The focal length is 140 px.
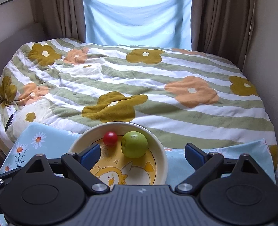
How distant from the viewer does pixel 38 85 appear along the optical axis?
0.848m

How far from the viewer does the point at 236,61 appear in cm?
108.3

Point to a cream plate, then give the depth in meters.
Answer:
[162, 156], 0.261 meters

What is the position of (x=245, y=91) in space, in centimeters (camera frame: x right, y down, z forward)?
(63.3, -12.3, 68.8)

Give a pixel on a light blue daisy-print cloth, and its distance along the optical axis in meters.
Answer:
[34,139], 0.330 meters

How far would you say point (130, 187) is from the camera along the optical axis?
0.192 ft

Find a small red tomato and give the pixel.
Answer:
(110,138)

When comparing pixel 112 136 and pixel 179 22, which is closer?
pixel 112 136

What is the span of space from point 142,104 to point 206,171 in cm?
57.4

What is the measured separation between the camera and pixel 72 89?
79.8 centimetres

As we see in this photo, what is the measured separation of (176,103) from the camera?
2.121ft

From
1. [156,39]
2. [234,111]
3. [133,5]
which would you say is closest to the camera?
[234,111]

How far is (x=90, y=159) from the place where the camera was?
0.359 feet

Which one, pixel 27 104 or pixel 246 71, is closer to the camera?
pixel 27 104

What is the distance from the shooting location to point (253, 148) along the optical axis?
0.280 meters

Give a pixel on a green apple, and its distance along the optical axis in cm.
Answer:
(134,144), 26.8 cm

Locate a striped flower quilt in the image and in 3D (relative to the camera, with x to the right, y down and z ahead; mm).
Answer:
(140, 84), at (7, -155, 784)

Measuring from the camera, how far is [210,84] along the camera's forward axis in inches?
29.88

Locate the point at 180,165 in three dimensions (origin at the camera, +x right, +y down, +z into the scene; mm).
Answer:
(85, 109, 280)

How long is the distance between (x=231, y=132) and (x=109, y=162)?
1.652ft

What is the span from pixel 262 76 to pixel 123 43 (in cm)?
134.1

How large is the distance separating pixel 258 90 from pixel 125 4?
1.406 m
